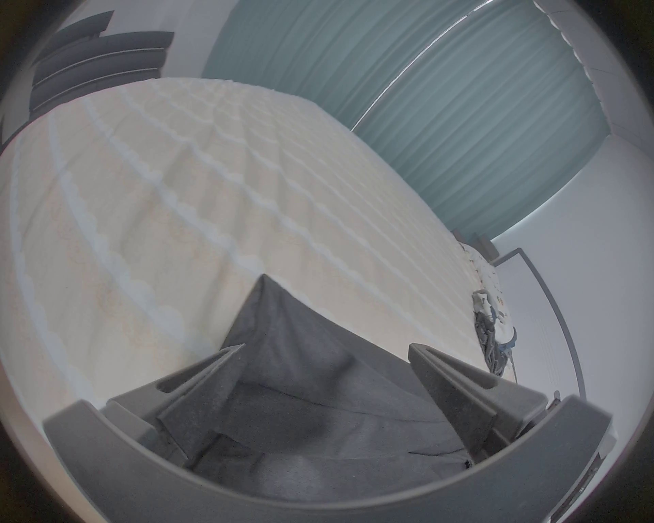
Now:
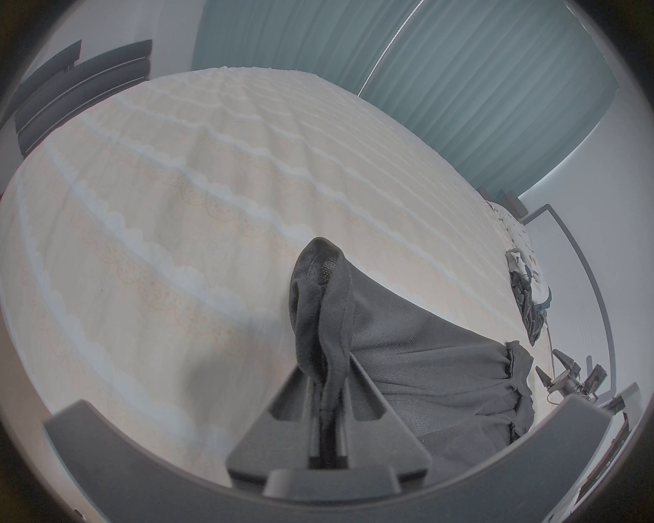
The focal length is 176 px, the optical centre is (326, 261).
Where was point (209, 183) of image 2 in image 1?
[178, 202]
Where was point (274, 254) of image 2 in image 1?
[223, 281]
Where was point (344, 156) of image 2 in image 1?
[318, 191]
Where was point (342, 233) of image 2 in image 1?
[295, 268]
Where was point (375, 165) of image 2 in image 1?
[347, 203]
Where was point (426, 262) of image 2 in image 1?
[382, 302]
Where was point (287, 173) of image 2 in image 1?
[255, 202]
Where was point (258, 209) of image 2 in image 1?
[217, 235]
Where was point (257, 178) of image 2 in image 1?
[224, 204]
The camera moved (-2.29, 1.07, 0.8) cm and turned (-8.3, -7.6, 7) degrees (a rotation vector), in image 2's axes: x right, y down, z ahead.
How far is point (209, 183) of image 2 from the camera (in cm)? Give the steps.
Same point in image 1: (178, 202)
Lens distortion: too large to triangulate
Depth: about 13.0 cm
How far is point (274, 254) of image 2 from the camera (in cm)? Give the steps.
Same point in image 1: (223, 281)
Lens distortion: too large to triangulate
Depth: about 12.8 cm
